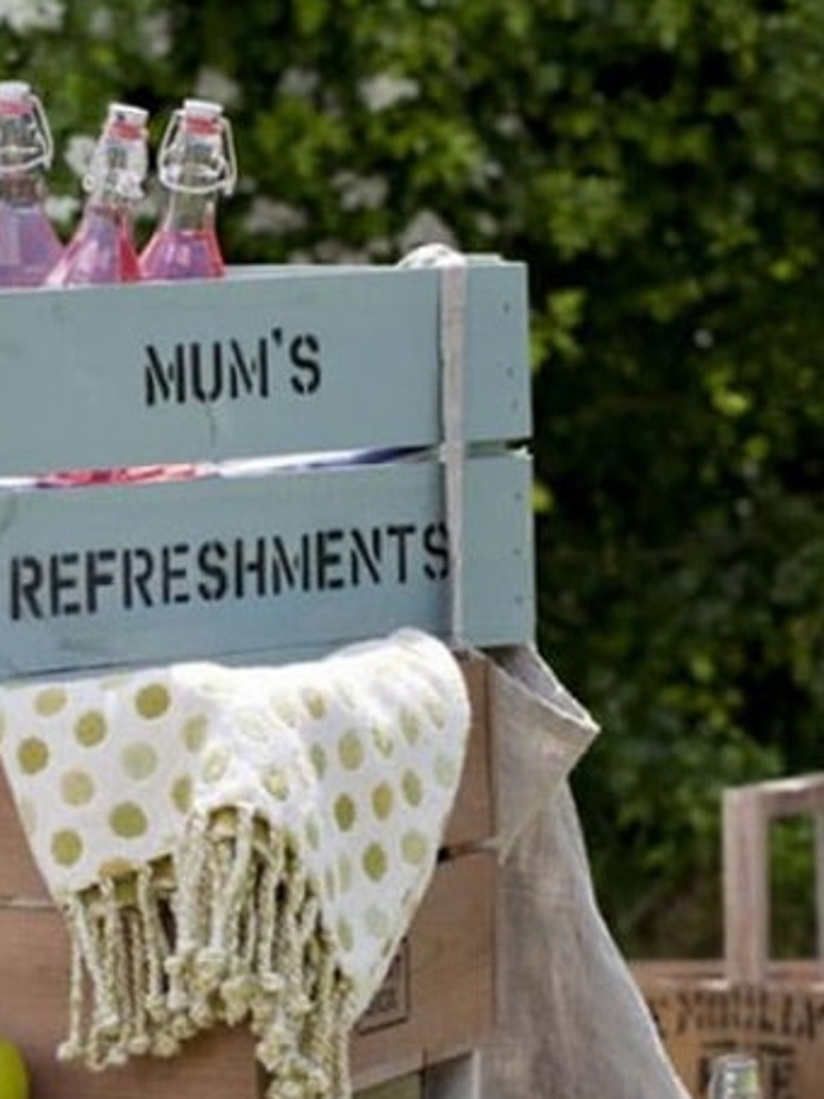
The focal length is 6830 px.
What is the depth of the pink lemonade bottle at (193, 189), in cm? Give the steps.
Edges: (201, 99), (175, 281)
True size ≈ 19.0 cm
Apparent size = √((201 - 175)² + (281 - 99)²) = 184 px
Distance from the camera = focal length × true size / apparent size = 6830 × 19.0 / 184 = 705.3 cm
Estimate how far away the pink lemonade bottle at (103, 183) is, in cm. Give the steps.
Edges: (144, 109), (83, 287)
True size ≈ 19.1 cm
Apparent size = √((144 - 83)² + (287 - 109)²) = 188 px
Distance from the camera = focal length × true size / apparent size = 6830 × 19.1 / 188 = 693.9 cm
